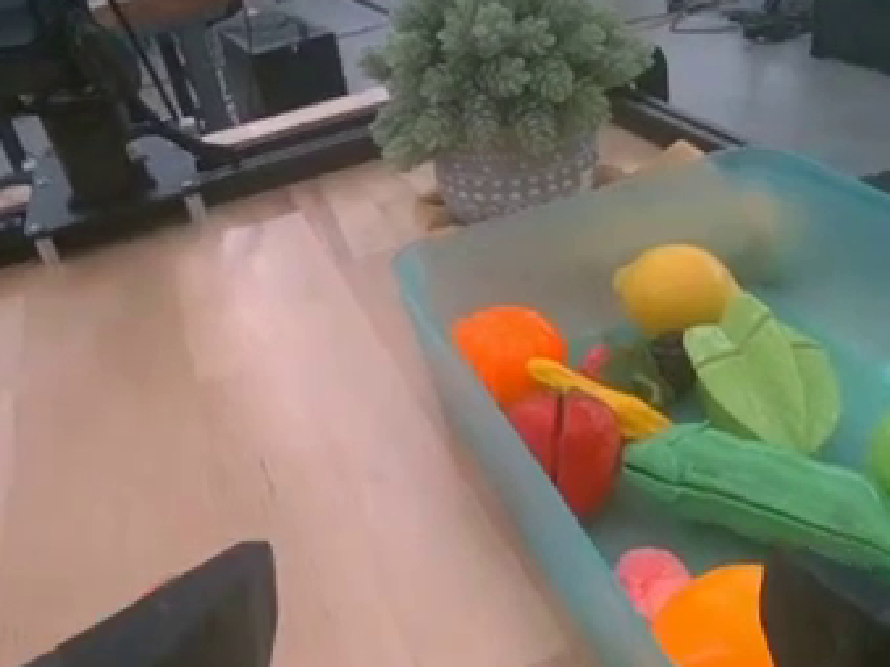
1. If this photo were rotated 180 degrees, which would then sit nearer the bottom edge, the orange fruit at <704, 626> or the lemon?
[A] the orange fruit [B] the lemon
B
2. In a camera frame with z pointing forward, is the z-offset from the lemon to the orange fruit at <704, 626> negative or positive?
[A] negative [B] positive
A
3. Is a right pan the correct fix for the lemon being off-centre?
[A] no [B] yes
B
4. With equal real widths, which would appear narrower in the image: the orange fruit at <704, 626> or the lemon?
[A] the lemon [B] the orange fruit
A
5. If the picture were flipped upside down, would the orange fruit at <704, 626> be below the lemon?
[A] no [B] yes
A
